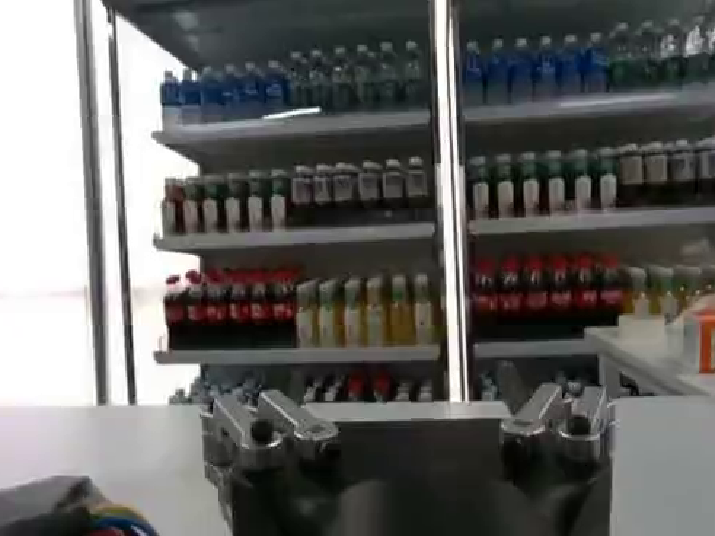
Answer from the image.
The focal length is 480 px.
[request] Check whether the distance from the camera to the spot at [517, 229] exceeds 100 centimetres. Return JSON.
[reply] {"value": true}
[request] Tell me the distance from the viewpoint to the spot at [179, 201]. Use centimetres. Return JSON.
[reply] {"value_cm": 158}
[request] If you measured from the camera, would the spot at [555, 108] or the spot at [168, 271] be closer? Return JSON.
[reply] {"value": "spot at [555, 108]"}
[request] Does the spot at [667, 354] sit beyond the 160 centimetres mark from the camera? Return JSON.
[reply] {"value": false}
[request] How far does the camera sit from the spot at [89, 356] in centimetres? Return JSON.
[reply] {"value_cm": 231}
